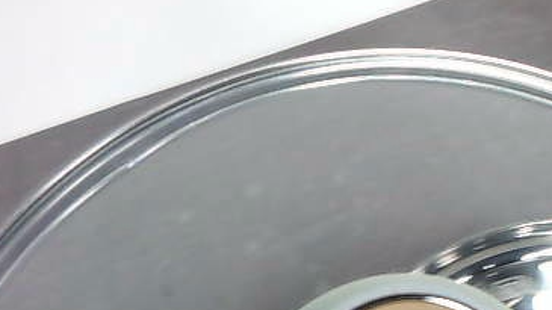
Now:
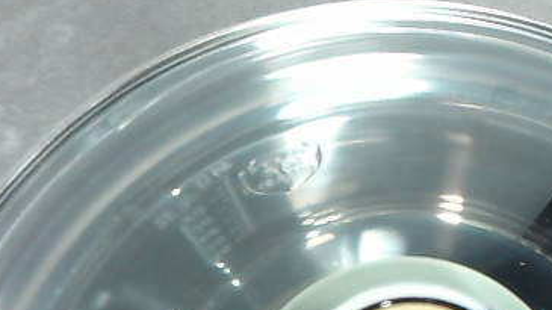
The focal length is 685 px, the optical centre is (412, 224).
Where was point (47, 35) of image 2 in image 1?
[361, 230]
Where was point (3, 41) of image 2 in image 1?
[335, 232]
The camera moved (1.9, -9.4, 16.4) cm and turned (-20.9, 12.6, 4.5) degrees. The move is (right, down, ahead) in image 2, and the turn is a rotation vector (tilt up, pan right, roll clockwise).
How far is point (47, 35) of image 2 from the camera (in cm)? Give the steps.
Match in image 1: (361, 230)
Lens distortion: small
Without the rotation = (361, 230) rotated by (20.9, -12.6, -4.5) degrees = (184, -26)
Shift in x = 184 - 47 = 137 px
Pixels from centre = 184 - 412 = -228 px
Depth = (focal length × move right - pixels from centre × move ahead) / shift = (685 × 1.9 - (-228) × 16.4) / 137 = (1301.5 - (-3739.2)) / 137 = 5040.7 / 137 = 36.8 cm
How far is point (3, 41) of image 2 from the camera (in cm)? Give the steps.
Match in image 1: (335, 232)
Lens distortion: small
Without the rotation = (335, 232) rotated by (20.9, -12.6, -4.5) degrees = (154, -22)
Shift in x = 154 - 3 = 151 px
Pixels from centre = 154 - 412 = -258 px
Depth = (focal length × move right - pixels from centre × move ahead) / shift = (685 × 1.9 - (-258) × 16.4) / 151 = (1301.5 - (-4231.2)) / 151 = 5532.7 / 151 = 36.6 cm
